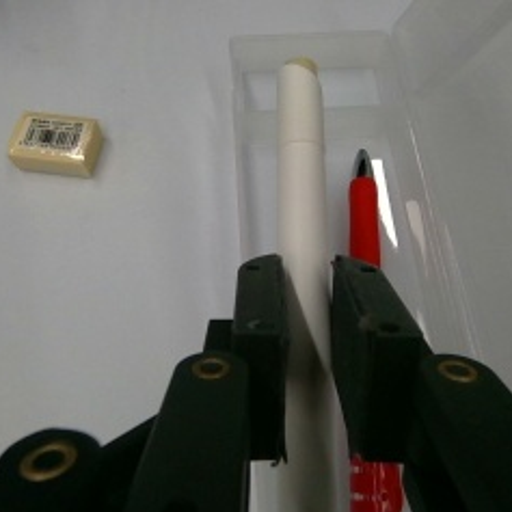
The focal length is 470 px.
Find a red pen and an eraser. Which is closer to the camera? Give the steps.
Red pen: at (374, 482), depth ≈ 14.4 cm
Eraser: at (57, 141), depth ≈ 18.8 cm
Compare the depths: 14.4 < 18.8
Closer: red pen
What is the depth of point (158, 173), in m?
0.196
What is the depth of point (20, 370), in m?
0.165
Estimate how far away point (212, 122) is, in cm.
20.7
